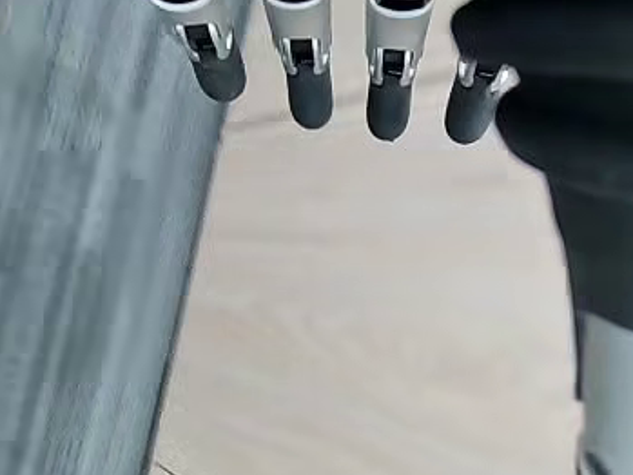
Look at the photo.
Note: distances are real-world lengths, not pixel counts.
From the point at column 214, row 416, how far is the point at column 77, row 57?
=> Best guess: 43.0 centimeters.
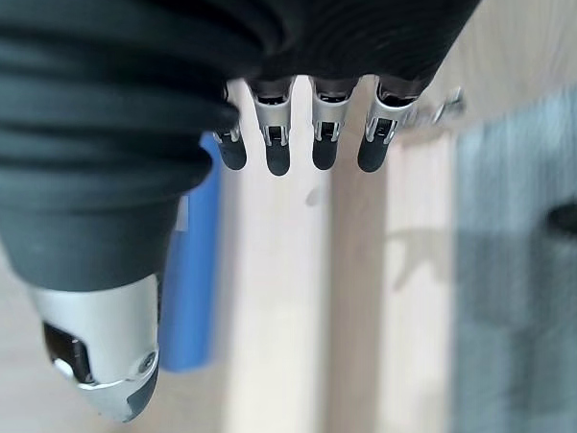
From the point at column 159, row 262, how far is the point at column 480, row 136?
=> Best guess: 65.1 centimeters.
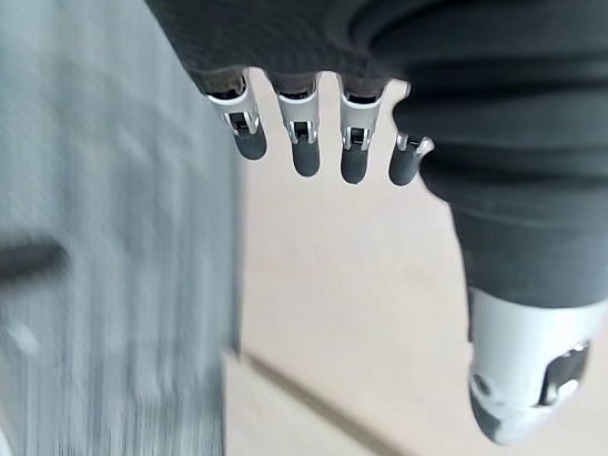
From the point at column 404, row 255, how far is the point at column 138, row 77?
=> Best guess: 52.8 centimeters.
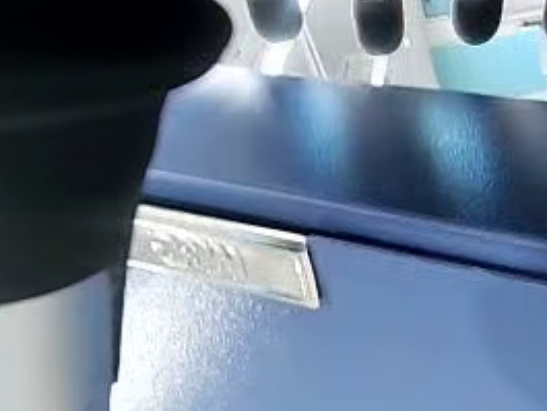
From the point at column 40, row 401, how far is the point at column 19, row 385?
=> Best guess: 0.5 centimeters.
